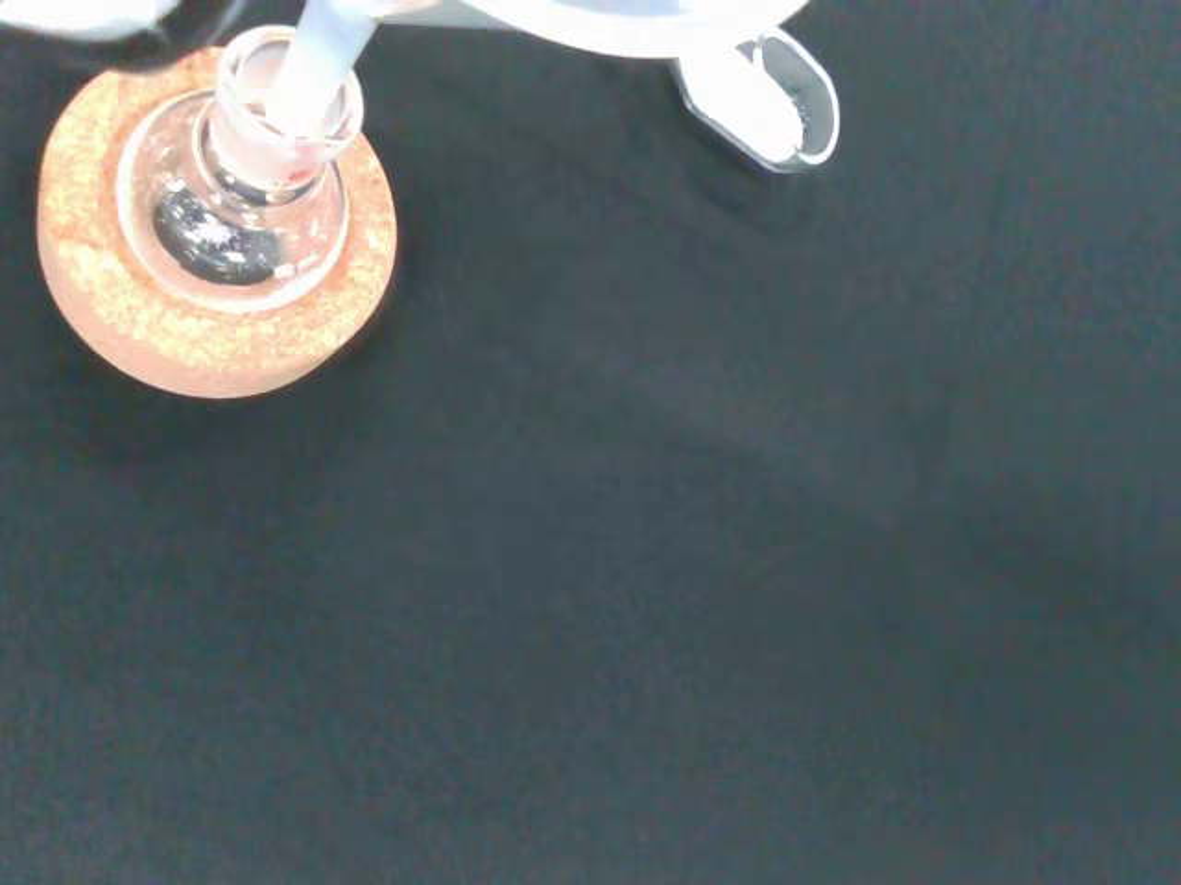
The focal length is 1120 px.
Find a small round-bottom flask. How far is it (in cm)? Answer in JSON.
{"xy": [218, 247], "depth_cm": 24.9}
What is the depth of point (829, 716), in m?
0.352
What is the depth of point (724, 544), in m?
0.344
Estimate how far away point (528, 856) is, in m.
0.301
